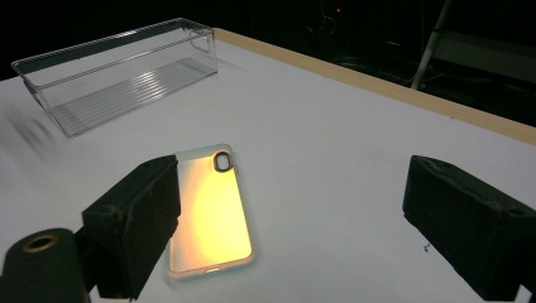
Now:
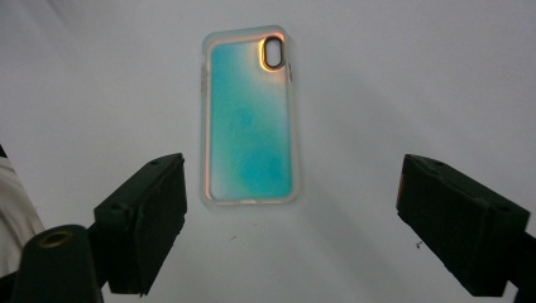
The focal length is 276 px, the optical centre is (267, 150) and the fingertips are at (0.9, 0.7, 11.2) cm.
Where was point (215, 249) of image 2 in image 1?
out of view
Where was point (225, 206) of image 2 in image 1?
[188, 280]
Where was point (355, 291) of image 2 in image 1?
out of view
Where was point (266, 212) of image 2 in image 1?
[229, 279]
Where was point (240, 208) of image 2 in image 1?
[204, 280]
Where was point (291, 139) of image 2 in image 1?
[245, 213]
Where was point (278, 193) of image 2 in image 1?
[240, 256]
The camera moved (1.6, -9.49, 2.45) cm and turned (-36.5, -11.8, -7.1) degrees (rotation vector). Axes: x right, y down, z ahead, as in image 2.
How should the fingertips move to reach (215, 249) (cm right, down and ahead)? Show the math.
Match in image 1: out of view, so can't triangulate
Depth ≈ 20.3 cm
Right of the camera = (x − centre x) × depth ÷ focal length = (215 − 267) × 20.3 ÷ 276 = -3.8 cm
Down from the camera = (y − centre y) × depth ÷ focal length = (249 − 150) × 20.3 ÷ 276 = 7.3 cm
Offset = (right, down, depth) − fingertips = (-3.8, 7.3, 20.3) − (0.9, 0.7, 11.2) = (-4.7, 6.6, 9.1) cm
If I closed now, would that point be between the fingertips? no
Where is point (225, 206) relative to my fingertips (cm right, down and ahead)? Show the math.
Match in image 1: (188, 280)
Lens distortion: small
Corrected for the turn = (188, 280) rotated by (36.5, 11.8, 7.1) degrees = (249, 87)
Disparity in y = 87 − 206 = -119 px
Pixels from centre = 87 − 150 = -63 px
Depth = (focal length × move down − pixels from centre × move ahead) ÷ disparity = (276 × (-9.49) − (-63) × 2.45) ÷ (-119) = (-2619.24 − (-154.35)) ÷ (-119) = -2464.89 ÷ (-119) = 20.7 cm
Right of the camera = (x − centre x) × depth ÷ focal length = (225 − 267) × 20.7 ÷ 276 = -3.1 cm
Down from the camera = (y − centre y) × depth ÷ focal length = (206 − 150) × 20.7 ÷ 276 = 4.2 cm
Offset = (right, down, depth) − fingertips = (-3.1, 4.2, 20.7) − (0.9, 0.7, 11.2) = (-4.0, 3.5, 9.5) cm
If I closed now, would that point be between the fingertips? no
